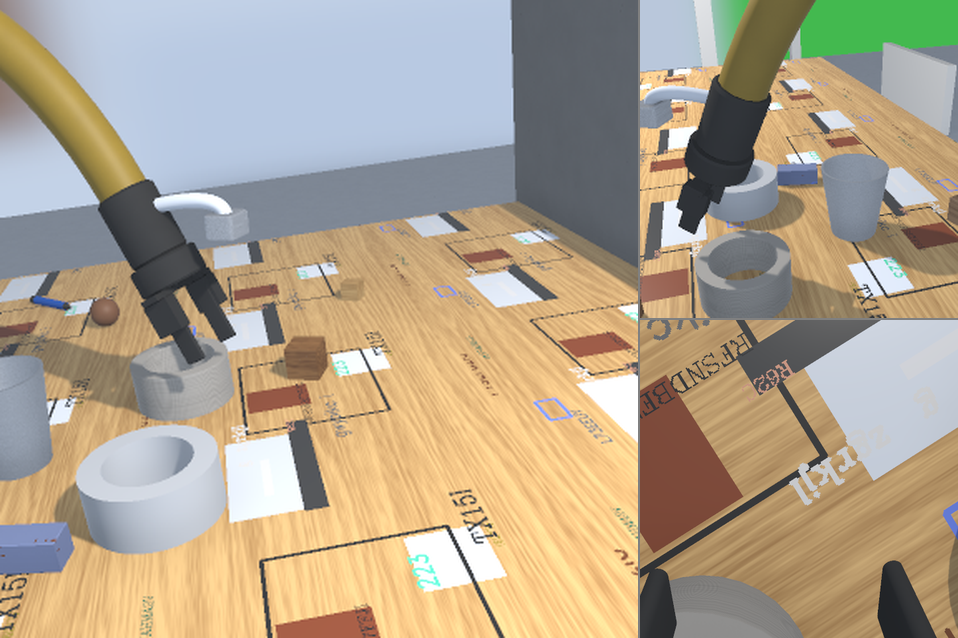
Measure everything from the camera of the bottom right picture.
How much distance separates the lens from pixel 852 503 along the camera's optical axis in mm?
189

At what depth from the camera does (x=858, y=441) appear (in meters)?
0.189

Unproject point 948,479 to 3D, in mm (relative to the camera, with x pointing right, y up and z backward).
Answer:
(69, 0, -195)

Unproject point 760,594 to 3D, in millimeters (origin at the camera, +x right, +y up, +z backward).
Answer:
(-17, -51, -178)

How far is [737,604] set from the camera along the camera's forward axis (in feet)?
0.497

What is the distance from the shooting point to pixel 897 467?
19.1 centimetres

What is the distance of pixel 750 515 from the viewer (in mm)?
183

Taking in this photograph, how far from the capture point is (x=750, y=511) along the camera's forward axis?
18.3cm

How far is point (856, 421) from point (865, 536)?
5.3 centimetres

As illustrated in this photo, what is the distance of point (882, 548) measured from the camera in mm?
191

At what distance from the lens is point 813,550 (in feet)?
0.615

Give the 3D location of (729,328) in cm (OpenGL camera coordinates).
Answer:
(-3.1, 6.8, -18.1)

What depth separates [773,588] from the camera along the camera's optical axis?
185 mm

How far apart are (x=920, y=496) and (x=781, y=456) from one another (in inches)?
2.63
